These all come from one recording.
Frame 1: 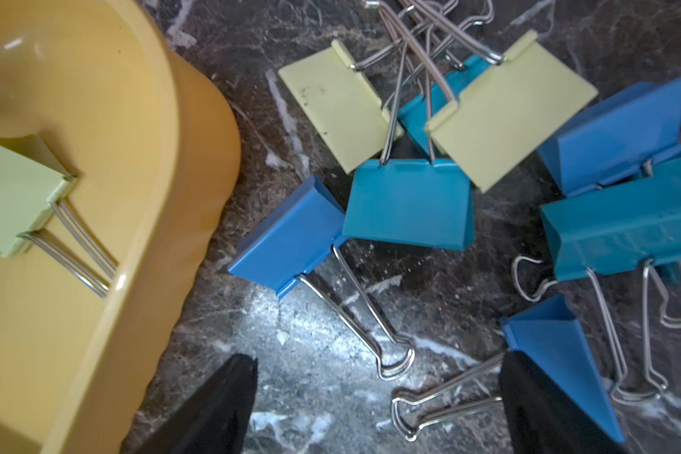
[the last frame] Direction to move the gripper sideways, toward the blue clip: right.
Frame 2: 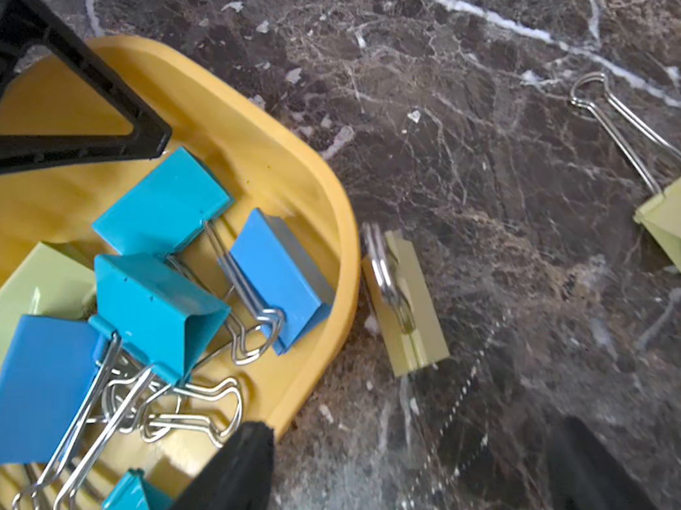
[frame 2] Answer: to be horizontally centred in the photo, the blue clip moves right.
